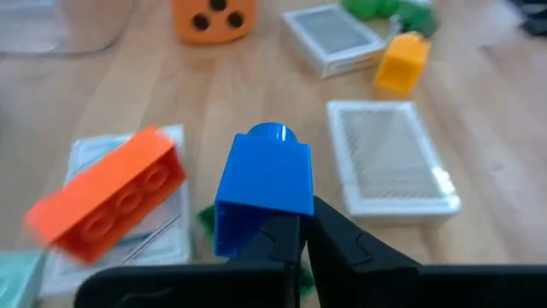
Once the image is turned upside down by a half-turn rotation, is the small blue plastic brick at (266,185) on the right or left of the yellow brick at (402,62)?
right
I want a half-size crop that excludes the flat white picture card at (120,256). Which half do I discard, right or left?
left
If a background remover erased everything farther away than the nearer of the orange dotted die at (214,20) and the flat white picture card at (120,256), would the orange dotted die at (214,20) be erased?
yes
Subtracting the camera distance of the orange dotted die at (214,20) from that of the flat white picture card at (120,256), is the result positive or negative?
negative
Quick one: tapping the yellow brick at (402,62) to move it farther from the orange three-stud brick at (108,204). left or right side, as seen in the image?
left
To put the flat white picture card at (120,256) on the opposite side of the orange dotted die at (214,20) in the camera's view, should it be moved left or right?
right
